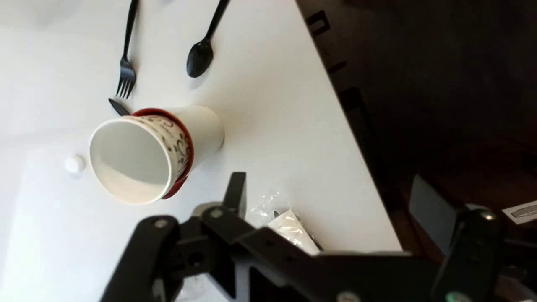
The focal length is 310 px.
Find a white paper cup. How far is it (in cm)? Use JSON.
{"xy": [149, 147], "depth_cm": 33.5}
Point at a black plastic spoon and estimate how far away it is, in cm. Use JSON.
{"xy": [200, 55], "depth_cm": 39.1}
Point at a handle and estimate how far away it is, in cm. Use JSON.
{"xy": [127, 32], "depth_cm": 41.1}
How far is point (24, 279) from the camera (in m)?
0.60
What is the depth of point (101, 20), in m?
0.42
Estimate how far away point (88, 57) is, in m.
0.44
